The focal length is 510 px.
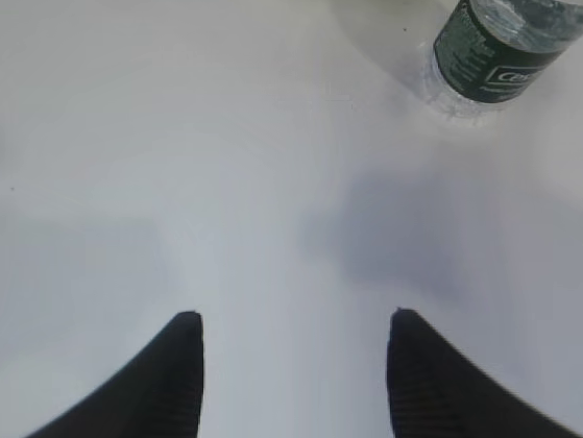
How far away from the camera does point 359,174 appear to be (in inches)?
12.29

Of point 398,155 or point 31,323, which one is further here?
point 398,155

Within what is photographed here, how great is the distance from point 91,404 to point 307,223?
228 millimetres

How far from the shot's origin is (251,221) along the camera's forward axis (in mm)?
302

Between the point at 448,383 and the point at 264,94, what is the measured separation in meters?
0.26

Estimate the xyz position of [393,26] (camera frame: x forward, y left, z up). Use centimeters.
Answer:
(34.0, -6.7, 12.7)

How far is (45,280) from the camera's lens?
0.947 feet

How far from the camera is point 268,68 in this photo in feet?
1.07

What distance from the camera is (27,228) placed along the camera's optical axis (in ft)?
0.97

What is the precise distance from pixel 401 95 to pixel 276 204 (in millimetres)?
107

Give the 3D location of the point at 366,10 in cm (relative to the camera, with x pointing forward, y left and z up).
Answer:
(34.2, -5.0, 13.8)

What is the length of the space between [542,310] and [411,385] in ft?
0.76

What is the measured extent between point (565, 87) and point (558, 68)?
1.4cm

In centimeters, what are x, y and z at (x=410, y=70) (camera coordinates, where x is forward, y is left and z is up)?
(33.2, -7.7, 9.6)

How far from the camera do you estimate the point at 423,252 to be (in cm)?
30.3

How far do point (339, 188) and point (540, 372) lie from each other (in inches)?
5.99

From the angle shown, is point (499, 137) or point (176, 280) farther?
point (499, 137)

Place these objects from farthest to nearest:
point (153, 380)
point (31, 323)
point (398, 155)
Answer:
point (398, 155)
point (31, 323)
point (153, 380)

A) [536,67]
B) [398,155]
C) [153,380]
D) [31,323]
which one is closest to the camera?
[153,380]

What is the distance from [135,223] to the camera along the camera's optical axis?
0.30m

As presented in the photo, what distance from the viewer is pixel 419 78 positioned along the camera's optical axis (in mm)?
331

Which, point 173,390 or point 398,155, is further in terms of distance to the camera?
point 398,155

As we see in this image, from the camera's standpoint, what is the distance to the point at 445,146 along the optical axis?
32.0cm
